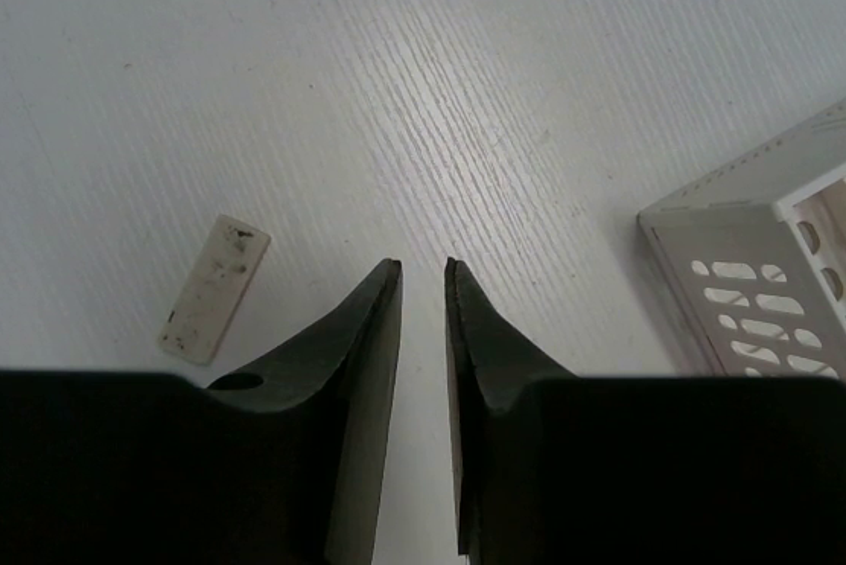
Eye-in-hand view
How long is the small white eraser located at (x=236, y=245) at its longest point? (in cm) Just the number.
5.7
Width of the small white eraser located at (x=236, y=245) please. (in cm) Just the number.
2.2
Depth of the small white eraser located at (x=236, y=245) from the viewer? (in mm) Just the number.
230
